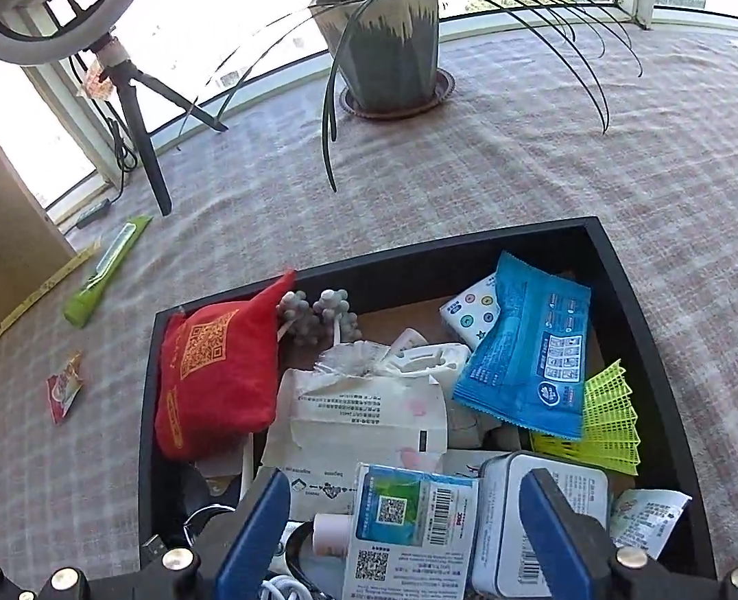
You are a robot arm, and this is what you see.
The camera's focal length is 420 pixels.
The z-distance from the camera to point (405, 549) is 15.4 centimeters.
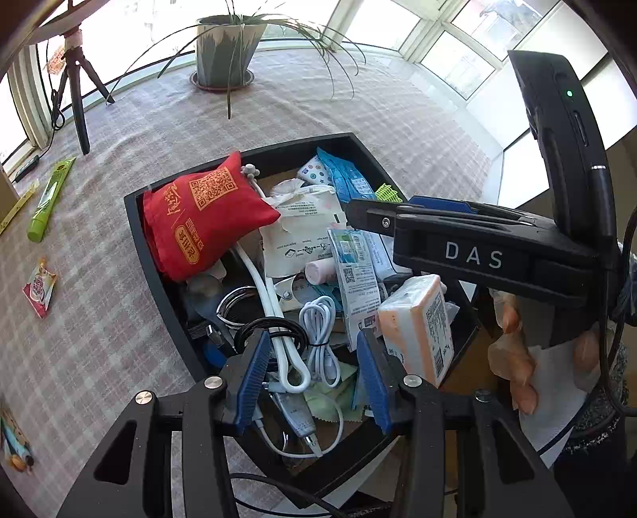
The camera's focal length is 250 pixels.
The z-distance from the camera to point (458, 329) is 27.3 centimeters.
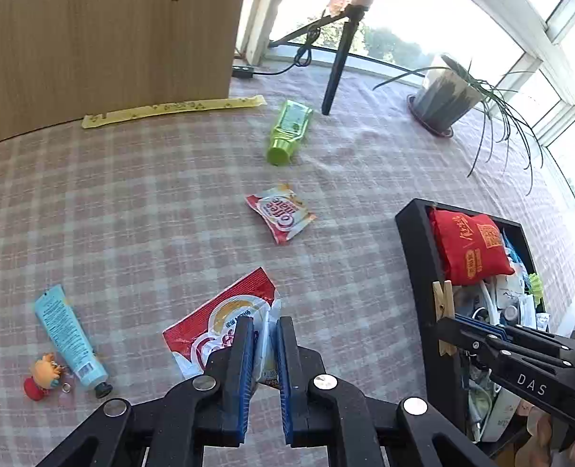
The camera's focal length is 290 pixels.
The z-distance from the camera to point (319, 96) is 41.6 centimeters.
